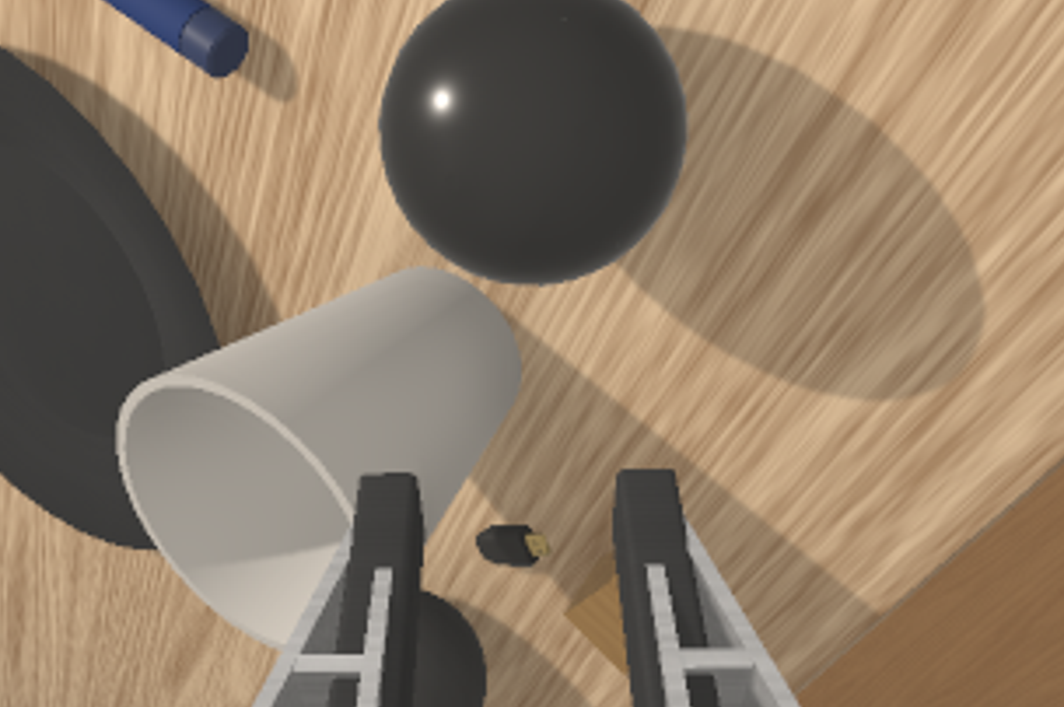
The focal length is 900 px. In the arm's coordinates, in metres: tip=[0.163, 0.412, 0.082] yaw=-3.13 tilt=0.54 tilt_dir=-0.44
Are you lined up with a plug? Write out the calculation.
Plug: at (512, 547)
Going straight down, the gripper lands at: (774, 178)
Gap right in the picture ≈ -0.072 m
Gap up in the picture ≈ -0.140 m
Picture right, in the arm's axes = (cos(yaw), sin(yaw)) = (cos(-3.13), sin(-3.13)) = (-1.000, -0.012)
Picture up, in the arm's axes = (-sin(yaw), cos(yaw)) = (0.012, -1.000)
Move = gap right · picture right + gap up · picture up = -0.072 · (-1.000, -0.012) + (-0.140) · (0.012, -1.000) = (0.070, 0.141) m
Target = tip + move = (0.163, 0.412) + (0.070, 0.141) = (0.233, 0.553) m
Distance to move = √(0.070² + 0.141²) = 0.157 m
Lined up (within 0.02 m)? 0.157 ≥ 0.02, so no
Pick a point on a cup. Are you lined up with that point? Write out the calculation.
Cup: at (344, 407)
Going straight down, the gripper lands at: (774, 178)
Gap right in the picture ≈ -0.076 m
Gap up in the picture ≈ -0.041 m
Picture right, in the arm's axes = (cos(yaw), sin(yaw)) = (cos(-3.13), sin(-3.13)) = (-1.000, -0.012)
Picture up, in the arm's axes = (-sin(yaw), cos(yaw)) = (0.012, -1.000)
Move = gap right · picture right + gap up · picture up = -0.076 · (-1.000, -0.012) + (-0.041) · (0.012, -1.000) = (0.076, 0.042) m
Target = tip + move = (0.163, 0.412) + (0.076, 0.042) = (0.239, 0.454) m
Distance to move = √(0.076² + 0.042²) = 0.087 m
Lined up (within 0.02 m)? 0.087 ≥ 0.02, so no
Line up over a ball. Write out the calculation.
Ball: at (533, 127)
Going straight down, the gripper lands at: (774, 178)
Gap right in the picture ≈ -0.033 m
Gap up in the picture ≈ 0.027 m
Picture right, in the arm's axes = (cos(yaw), sin(yaw)) = (cos(-3.13), sin(-3.13)) = (-1.000, -0.012)
Picture up, in the arm's axes = (-sin(yaw), cos(yaw)) = (0.012, -1.000)
Move = gap right · picture right + gap up · picture up = -0.033 · (-1.000, -0.012) + 0.027 · (0.012, -1.000) = (0.033, -0.027) m
Target = tip + move = (0.163, 0.412) + (0.033, -0.027) = (0.196, 0.385) m
Distance to move = √(0.033² + (-0.027)²) = 0.043 m
Lined up to begin with (within 0.02 m)? 0.043 ≥ 0.02, so no
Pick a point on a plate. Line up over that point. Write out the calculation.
Plate: at (8, 260)
Going straight down, the gripper lands at: (774, 178)
Gap right in the picture ≈ -0.326 m
Gap up in the picture ≈ -0.082 m
Picture right, in the arm's axes = (cos(yaw), sin(yaw)) = (cos(-3.13), sin(-3.13)) = (-1.000, -0.012)
Picture up, in the arm's axes = (-sin(yaw), cos(yaw)) = (0.012, -1.000)
Move = gap right · picture right + gap up · picture up = -0.326 · (-1.000, -0.012) + (-0.082) · (0.012, -1.000) = (0.325, 0.086) m
Target = tip + move = (0.163, 0.412) + (0.325, 0.086) = (0.488, 0.498) m
Distance to move = √(0.325² + 0.086²) = 0.336 m
Lined up to begin with (within 0.02 m)? 0.336 ≥ 0.02, so no
